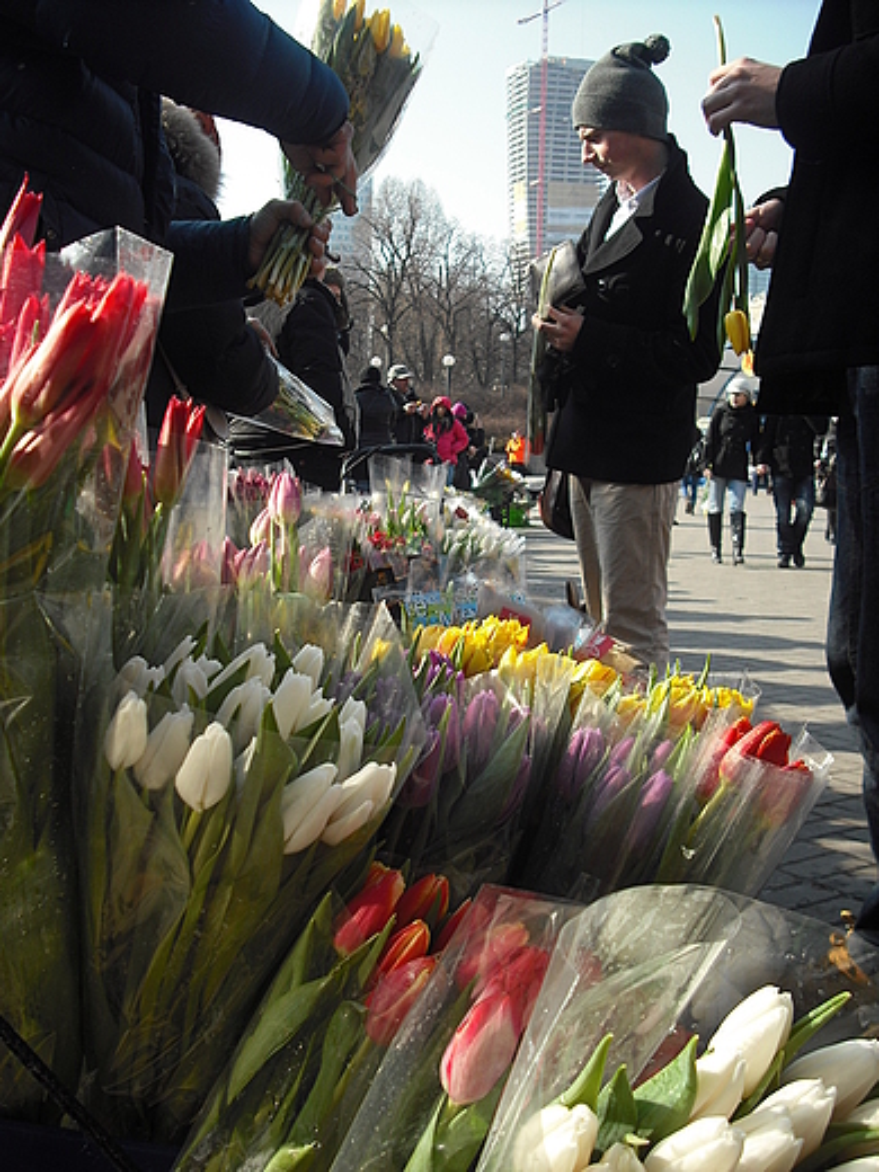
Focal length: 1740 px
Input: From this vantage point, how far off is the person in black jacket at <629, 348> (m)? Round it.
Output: I'd estimate 3.97m.
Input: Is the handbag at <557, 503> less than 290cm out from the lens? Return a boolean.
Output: False
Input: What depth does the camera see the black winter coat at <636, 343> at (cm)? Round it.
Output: That's 396cm.
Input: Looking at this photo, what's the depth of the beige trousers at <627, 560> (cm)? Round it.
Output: About 404cm from the camera.
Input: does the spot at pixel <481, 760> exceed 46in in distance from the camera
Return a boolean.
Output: True
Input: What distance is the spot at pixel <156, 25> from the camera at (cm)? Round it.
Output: It's roughly 271cm from the lens.
